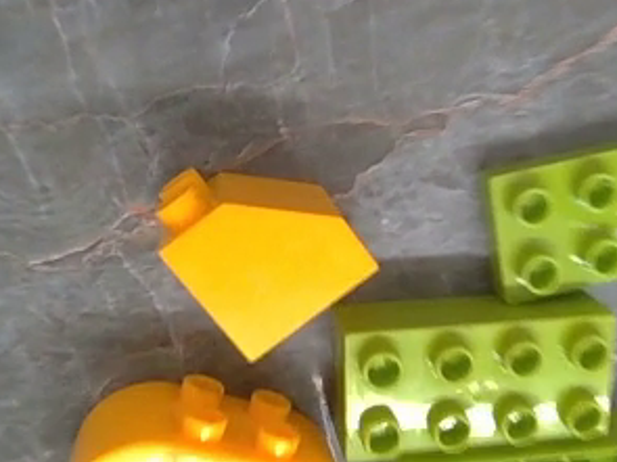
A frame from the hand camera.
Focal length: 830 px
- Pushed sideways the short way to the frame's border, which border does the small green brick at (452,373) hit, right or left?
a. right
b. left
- a.
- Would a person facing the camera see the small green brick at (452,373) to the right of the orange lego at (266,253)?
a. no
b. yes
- a.
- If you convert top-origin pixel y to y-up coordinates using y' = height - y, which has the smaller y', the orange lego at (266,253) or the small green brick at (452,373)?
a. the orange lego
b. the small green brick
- b.
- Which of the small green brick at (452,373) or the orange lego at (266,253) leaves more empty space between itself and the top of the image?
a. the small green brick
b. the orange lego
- a.
